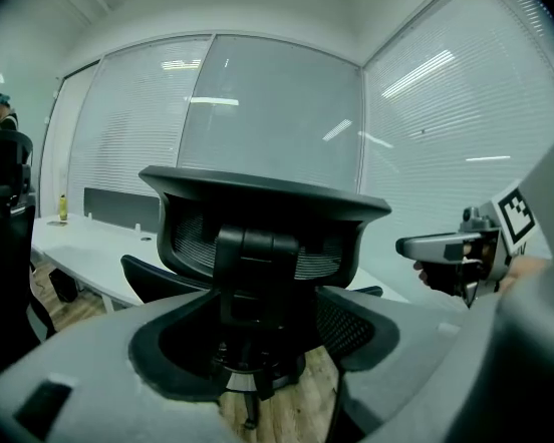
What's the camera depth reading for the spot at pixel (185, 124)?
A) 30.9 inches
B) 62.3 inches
A
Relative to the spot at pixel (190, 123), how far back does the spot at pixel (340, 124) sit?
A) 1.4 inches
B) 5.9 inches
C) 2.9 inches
B
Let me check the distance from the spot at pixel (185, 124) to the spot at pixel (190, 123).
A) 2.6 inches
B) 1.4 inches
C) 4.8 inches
B
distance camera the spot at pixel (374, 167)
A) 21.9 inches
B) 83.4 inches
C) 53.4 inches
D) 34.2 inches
D
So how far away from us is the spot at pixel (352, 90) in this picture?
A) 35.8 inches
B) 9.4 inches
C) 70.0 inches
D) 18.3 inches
A
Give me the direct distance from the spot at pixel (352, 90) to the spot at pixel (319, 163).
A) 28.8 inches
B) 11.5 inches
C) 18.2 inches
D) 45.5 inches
A
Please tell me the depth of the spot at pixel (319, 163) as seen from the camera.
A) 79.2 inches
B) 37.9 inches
B
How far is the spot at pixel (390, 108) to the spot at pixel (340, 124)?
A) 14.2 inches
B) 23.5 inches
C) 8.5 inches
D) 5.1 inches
A
